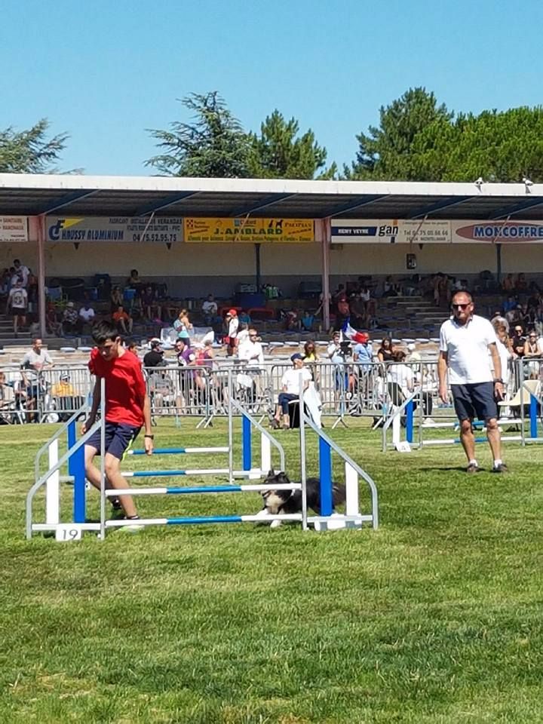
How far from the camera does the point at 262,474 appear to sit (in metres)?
12.2

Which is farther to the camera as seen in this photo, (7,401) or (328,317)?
(328,317)

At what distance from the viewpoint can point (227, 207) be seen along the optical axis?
120ft

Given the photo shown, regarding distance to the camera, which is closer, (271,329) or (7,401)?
(7,401)

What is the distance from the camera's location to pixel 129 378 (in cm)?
995

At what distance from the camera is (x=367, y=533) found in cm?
922

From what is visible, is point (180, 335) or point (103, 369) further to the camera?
point (180, 335)

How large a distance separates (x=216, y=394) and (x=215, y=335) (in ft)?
36.7

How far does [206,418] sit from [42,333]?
10.6 meters

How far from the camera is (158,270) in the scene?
128 ft

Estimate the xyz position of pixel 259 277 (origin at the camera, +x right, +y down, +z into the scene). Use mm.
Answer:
(-392, -2670, 39938)

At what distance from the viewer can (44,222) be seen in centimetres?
3453

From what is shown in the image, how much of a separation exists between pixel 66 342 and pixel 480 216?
15255 millimetres

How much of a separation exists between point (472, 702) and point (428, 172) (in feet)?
235

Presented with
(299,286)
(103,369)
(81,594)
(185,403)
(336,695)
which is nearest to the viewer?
(336,695)

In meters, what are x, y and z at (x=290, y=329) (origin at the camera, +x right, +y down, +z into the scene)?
(0.56, -0.95, 36.69)

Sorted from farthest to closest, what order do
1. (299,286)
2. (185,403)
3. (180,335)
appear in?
(299,286)
(180,335)
(185,403)

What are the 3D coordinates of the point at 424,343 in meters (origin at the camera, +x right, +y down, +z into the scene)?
(4.23, -0.51, 34.94)

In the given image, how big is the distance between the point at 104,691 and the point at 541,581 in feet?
9.73

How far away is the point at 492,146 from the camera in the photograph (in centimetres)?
7250

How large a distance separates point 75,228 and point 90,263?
8.33 feet

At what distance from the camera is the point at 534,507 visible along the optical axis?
10.2 metres

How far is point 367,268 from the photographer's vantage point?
41.9 metres
